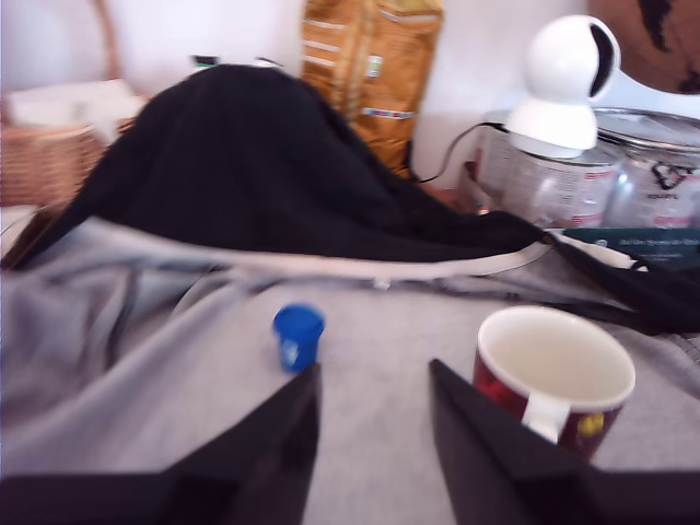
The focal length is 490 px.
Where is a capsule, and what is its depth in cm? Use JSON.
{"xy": [299, 334], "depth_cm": 34.3}
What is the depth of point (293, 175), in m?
0.45
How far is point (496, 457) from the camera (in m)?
0.08
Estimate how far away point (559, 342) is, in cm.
31.3
